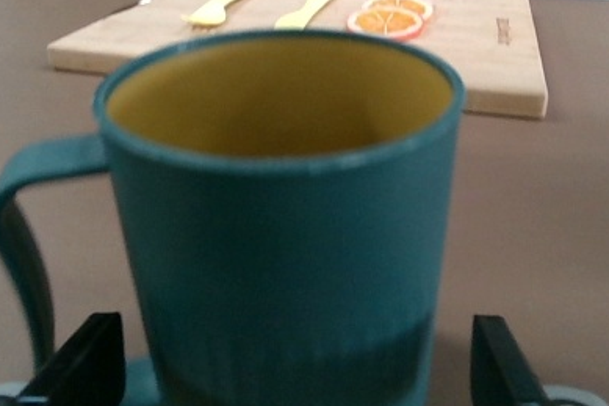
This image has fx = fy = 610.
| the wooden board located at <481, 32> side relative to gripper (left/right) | right |
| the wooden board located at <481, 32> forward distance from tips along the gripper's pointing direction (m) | 0.296 |
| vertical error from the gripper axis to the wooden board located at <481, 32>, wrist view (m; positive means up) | +0.103 |
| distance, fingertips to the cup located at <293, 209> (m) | 0.075 |
